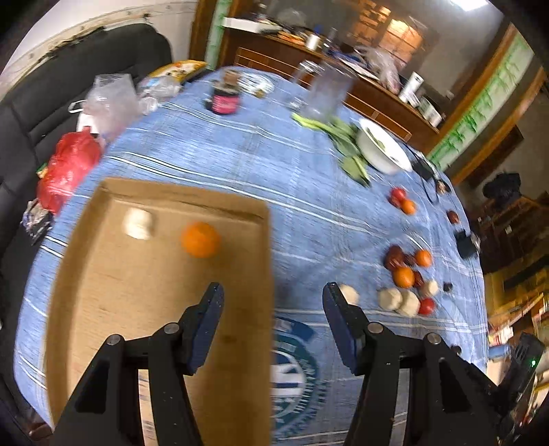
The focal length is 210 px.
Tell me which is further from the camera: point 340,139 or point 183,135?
point 340,139

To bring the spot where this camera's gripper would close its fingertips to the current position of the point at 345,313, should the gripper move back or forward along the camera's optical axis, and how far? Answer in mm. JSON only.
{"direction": "back", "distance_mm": 47}

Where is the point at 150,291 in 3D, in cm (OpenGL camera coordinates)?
(-12.0, -5.8, -17.5)

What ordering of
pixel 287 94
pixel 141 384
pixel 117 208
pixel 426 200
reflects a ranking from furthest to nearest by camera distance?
pixel 287 94
pixel 426 200
pixel 117 208
pixel 141 384

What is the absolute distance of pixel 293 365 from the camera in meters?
0.18

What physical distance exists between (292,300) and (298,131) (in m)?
0.32

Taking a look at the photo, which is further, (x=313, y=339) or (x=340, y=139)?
(x=340, y=139)

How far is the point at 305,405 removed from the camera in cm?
16.2

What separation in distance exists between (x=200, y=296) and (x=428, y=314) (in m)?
0.33

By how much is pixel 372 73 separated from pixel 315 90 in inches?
26.39

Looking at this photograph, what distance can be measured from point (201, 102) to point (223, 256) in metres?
0.32

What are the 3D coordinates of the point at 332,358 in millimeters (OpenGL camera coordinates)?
(65, -141, -196)

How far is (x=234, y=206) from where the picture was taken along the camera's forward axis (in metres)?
0.23

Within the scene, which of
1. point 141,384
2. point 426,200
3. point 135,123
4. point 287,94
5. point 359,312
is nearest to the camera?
point 359,312

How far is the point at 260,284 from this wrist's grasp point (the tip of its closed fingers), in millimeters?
81

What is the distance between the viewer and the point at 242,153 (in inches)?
11.45

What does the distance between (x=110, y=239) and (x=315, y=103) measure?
1.416 feet

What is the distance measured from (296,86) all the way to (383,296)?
573 mm

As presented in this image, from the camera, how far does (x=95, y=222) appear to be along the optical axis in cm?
17.5

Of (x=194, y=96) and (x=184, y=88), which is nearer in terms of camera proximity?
(x=194, y=96)

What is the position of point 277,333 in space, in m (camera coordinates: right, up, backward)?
(0.004, -0.104, -0.195)

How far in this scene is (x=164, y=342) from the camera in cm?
6.6

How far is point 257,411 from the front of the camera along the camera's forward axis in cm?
14.0

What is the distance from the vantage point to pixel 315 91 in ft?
1.17

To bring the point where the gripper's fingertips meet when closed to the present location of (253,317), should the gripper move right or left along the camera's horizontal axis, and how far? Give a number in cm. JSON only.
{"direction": "left", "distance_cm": 2.0}

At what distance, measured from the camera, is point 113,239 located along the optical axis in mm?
185

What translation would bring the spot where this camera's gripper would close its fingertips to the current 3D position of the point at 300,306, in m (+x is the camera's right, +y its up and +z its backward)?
(0.029, -0.047, -0.087)
